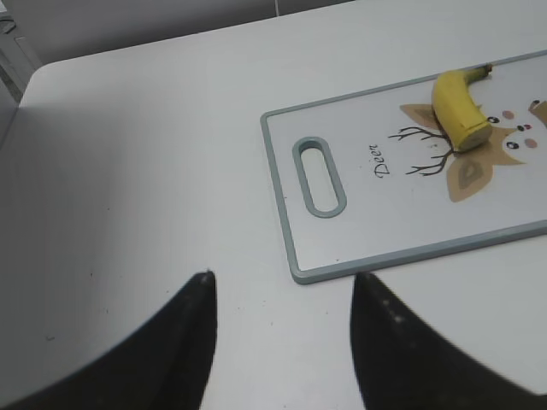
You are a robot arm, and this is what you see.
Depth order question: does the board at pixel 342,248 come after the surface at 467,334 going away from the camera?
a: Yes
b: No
a: Yes

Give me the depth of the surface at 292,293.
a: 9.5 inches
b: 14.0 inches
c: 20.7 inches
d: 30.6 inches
b: 14.0 inches

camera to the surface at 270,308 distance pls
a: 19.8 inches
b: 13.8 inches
b: 13.8 inches

